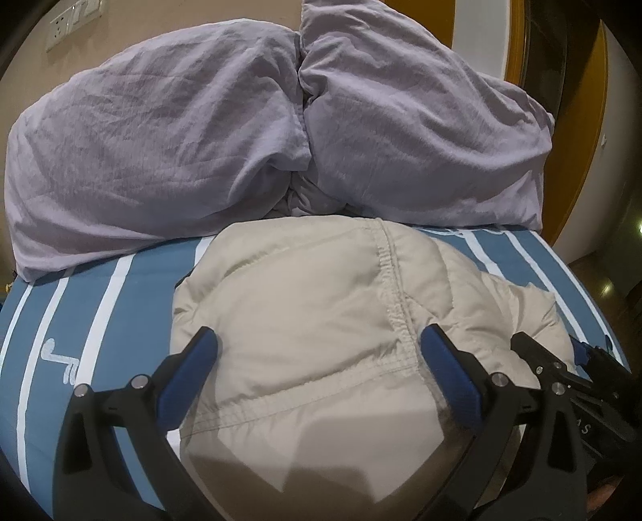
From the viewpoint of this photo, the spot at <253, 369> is 9.6 cm away.
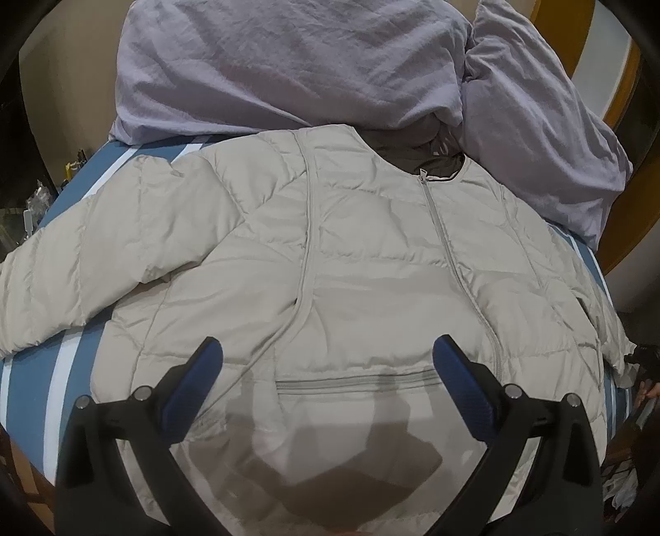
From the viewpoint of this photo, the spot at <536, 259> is 26.7 cm away.
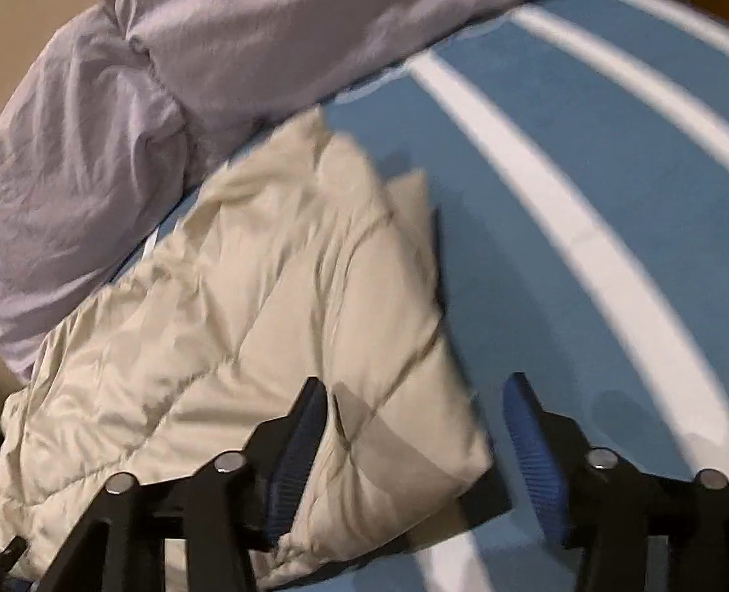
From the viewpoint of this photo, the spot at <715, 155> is 16.3 cm away.
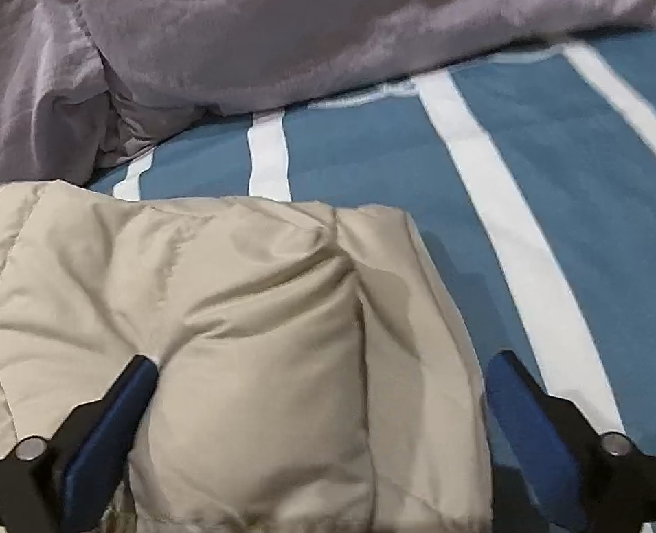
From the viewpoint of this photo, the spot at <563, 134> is 22.9 cm away.
